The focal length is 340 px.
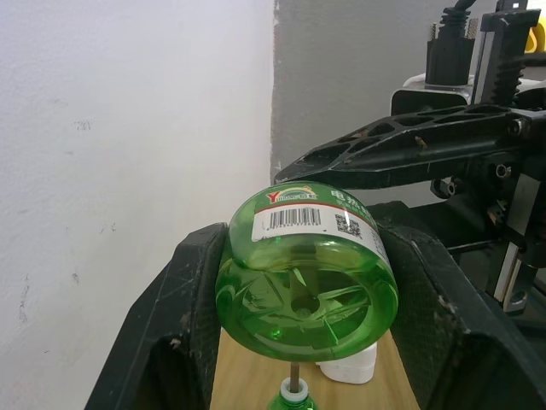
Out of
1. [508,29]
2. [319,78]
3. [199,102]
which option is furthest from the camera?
[319,78]

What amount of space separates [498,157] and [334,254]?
75 millimetres

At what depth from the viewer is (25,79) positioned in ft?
0.454

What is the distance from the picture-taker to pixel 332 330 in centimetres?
7.8

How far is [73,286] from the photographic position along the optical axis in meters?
0.169

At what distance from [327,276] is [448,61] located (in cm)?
12.8

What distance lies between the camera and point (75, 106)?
0.165 m

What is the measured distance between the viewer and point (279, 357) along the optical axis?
8.2 cm

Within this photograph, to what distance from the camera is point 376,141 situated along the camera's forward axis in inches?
3.86

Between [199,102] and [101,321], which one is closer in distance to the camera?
[101,321]

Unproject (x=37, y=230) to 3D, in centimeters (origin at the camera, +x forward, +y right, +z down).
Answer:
(14.8, -10.2, 1.3)

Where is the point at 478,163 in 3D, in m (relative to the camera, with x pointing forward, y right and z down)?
(0.111, 0.070, -0.013)

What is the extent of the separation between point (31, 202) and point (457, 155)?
16.5 cm

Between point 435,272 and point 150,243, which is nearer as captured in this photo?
point 435,272

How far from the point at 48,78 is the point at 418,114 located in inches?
6.09

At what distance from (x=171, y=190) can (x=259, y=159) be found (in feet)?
0.940

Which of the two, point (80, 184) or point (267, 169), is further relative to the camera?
point (267, 169)

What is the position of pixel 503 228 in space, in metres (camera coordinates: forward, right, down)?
(0.110, 0.078, 0.009)

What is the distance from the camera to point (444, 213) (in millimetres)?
124

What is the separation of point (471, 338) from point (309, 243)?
0.032 metres

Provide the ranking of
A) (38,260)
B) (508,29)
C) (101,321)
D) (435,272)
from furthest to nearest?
(101,321), (38,260), (508,29), (435,272)

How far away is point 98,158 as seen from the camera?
0.182 meters

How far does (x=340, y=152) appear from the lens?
0.335ft
